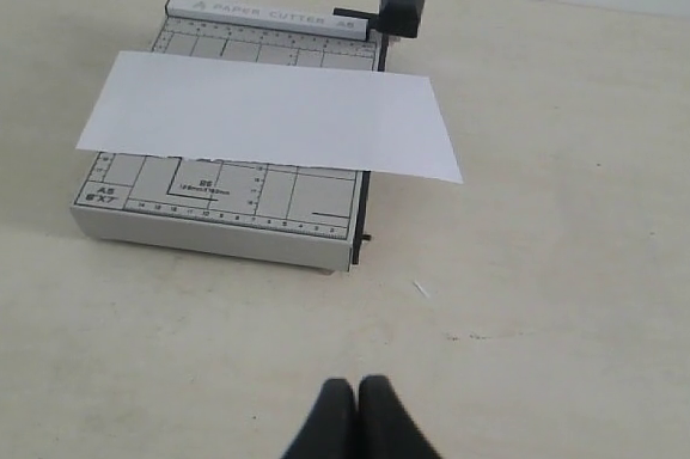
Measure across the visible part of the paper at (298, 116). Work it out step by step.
Actual size ≈ 25.0 cm
Endpoints: (98, 99), (445, 129)
Size in pixels = √((445 − 98)² + (129 − 99)²) = 348 px
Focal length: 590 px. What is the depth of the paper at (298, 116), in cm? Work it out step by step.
Depth = focal length × actual size ÷ size in pixels = 590 × 25.0 ÷ 348 = 42.4 cm
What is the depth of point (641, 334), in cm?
38.3
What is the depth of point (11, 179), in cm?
42.6
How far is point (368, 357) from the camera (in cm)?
36.3
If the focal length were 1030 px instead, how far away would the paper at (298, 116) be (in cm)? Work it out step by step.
Depth = focal length × actual size ÷ size in pixels = 1030 × 25.0 ÷ 348 = 74.0 cm
